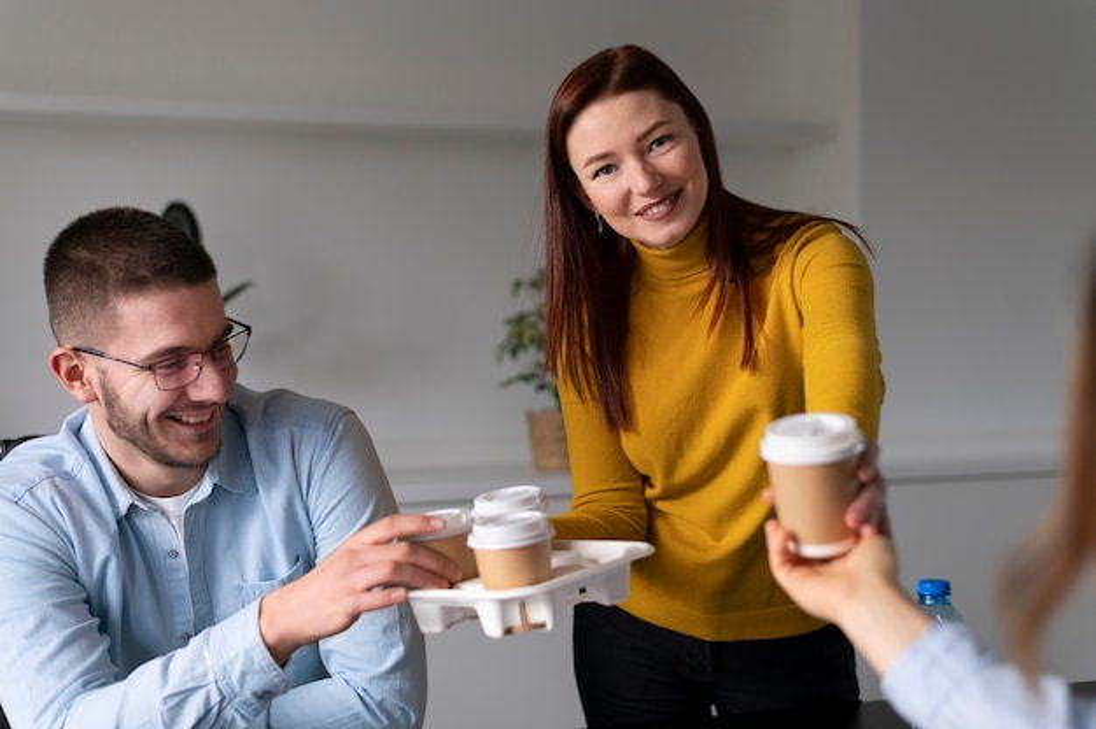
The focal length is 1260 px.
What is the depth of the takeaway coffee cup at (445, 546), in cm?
131.6
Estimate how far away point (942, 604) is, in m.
1.49
